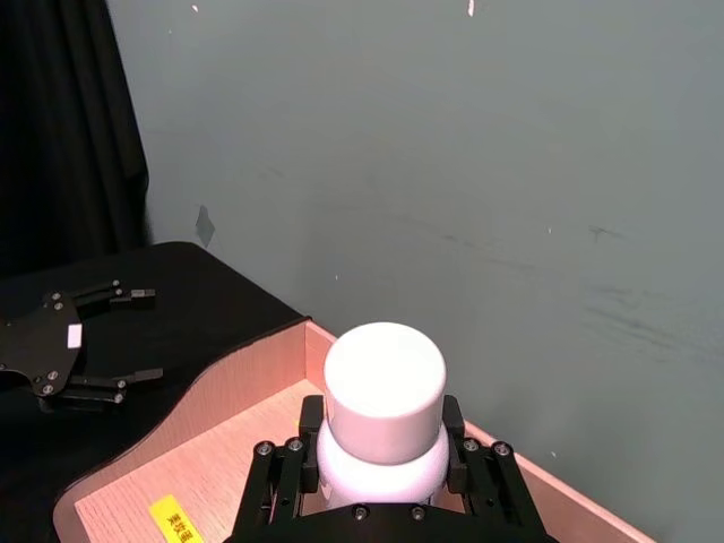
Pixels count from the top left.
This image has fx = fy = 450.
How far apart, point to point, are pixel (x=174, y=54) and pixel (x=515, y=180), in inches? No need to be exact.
23 in

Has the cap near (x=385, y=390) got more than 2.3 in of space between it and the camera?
yep

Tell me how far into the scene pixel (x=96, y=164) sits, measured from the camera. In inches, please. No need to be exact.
33 in

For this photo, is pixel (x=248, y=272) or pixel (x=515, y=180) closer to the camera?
pixel (x=515, y=180)

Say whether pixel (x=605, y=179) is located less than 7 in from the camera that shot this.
nope

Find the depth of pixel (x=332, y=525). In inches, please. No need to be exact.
4 in

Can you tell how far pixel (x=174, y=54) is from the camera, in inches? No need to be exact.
27 in

